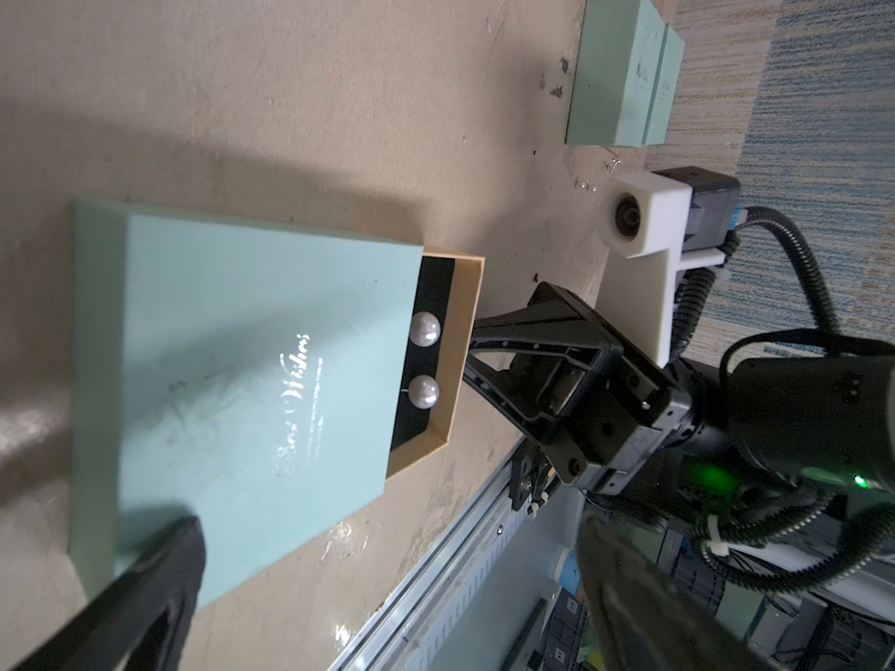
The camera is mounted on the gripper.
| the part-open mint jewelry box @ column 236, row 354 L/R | left |
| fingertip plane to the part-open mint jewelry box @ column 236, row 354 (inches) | 0.5 |
